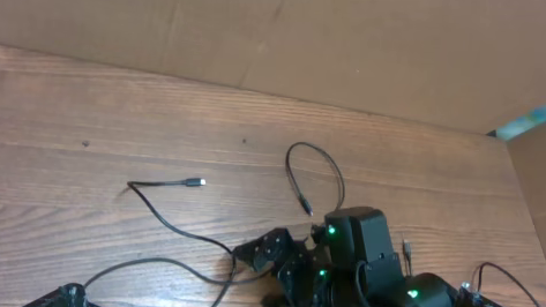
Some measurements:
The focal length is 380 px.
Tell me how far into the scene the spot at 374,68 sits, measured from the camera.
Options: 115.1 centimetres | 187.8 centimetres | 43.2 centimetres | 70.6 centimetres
70.6 centimetres
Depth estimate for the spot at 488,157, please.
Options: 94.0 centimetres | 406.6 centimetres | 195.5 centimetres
94.0 centimetres
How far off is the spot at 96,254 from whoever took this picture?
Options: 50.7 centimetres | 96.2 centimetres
50.7 centimetres
